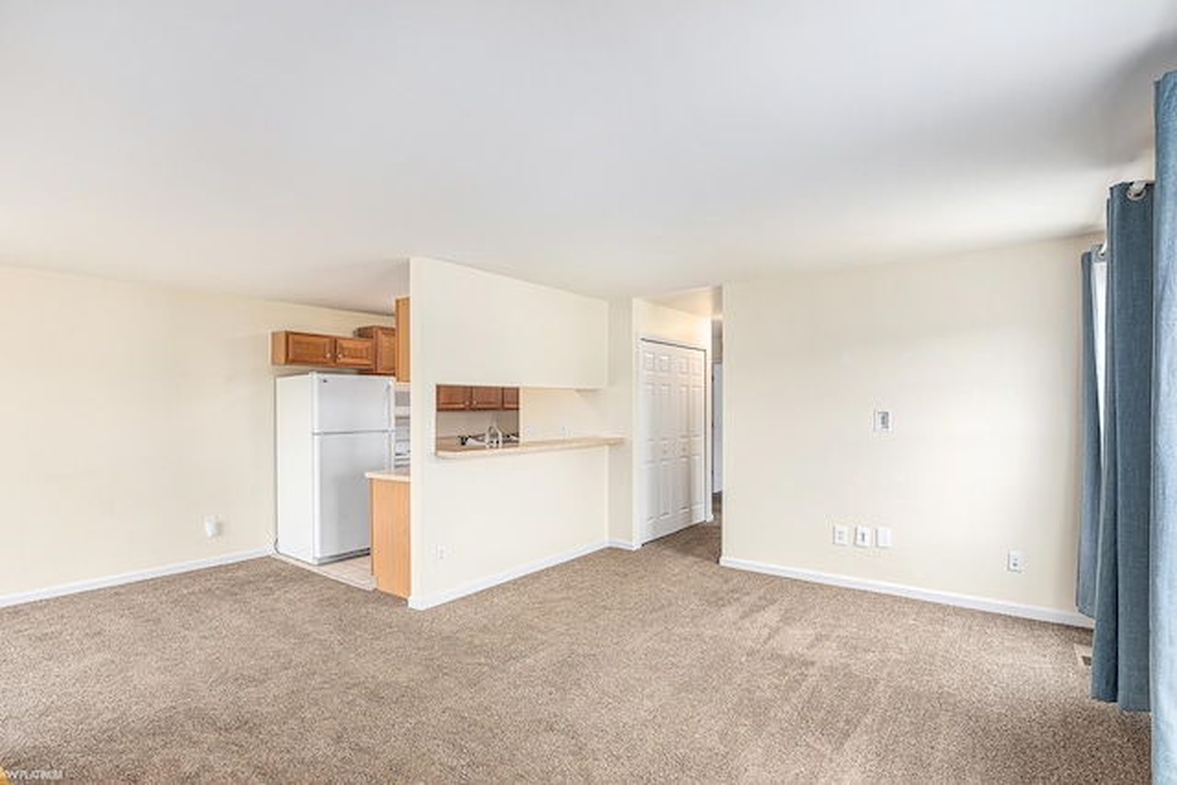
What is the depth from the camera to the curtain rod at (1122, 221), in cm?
216.3
